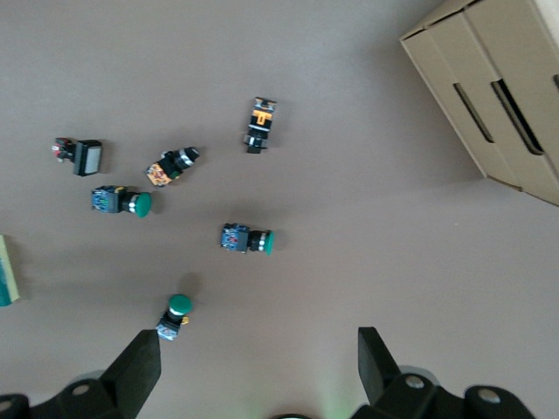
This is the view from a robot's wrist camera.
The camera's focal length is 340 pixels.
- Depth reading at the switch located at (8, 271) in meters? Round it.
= 0.56
